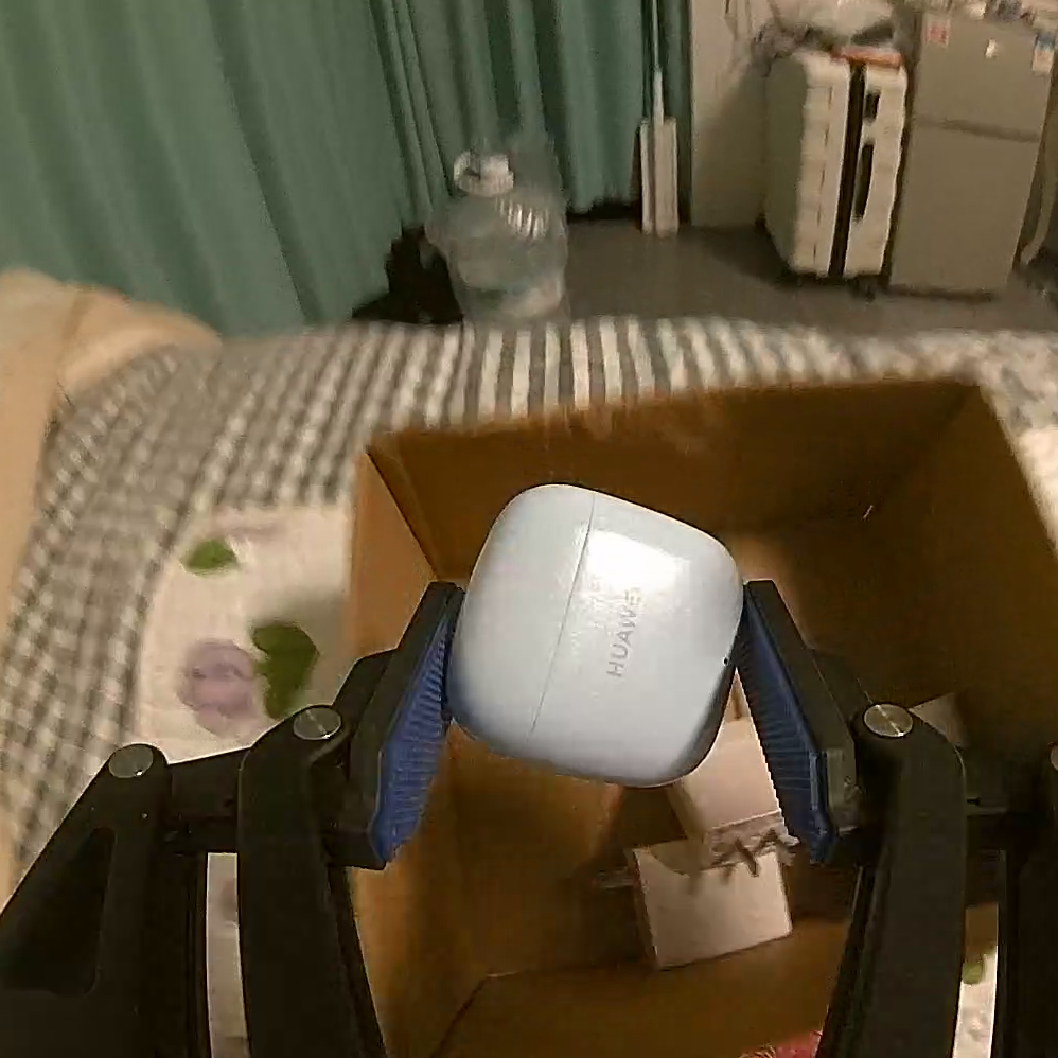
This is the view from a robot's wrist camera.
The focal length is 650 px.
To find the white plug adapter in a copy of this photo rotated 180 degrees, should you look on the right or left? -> left
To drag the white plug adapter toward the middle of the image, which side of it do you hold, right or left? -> left
